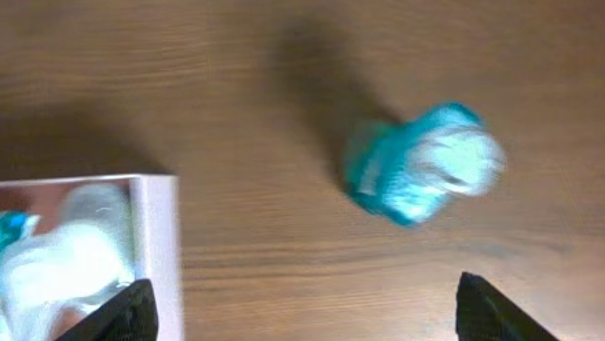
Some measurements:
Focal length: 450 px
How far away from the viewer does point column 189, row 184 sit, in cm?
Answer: Around 37.0 centimetres.
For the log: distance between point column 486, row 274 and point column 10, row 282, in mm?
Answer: roughly 336 millimetres
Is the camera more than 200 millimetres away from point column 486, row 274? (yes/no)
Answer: Yes
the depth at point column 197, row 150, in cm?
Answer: That's 37.1 centimetres.
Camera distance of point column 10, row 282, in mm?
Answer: Maybe 201 millimetres.
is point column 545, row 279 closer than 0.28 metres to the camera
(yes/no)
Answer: No
